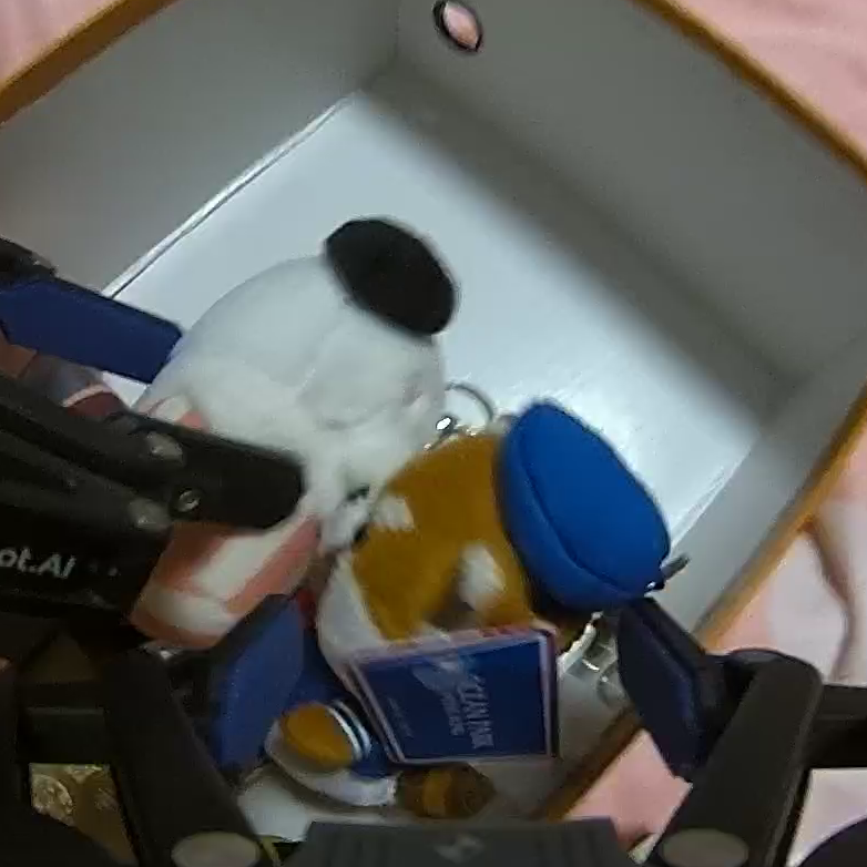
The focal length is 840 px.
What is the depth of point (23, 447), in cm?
11.1
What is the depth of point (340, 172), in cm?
31.1
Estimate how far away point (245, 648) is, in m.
0.105
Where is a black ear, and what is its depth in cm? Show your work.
Location: (386, 268)
Edges: (333, 234), (452, 313)
Size in the image = √((452 − 333)² + (313 − 234)²) = 143 px
Actual size ≈ 3.5 cm
Depth = focal length × actual size ÷ size in the image = 840 × 3.5 ÷ 143 = 20.6 cm
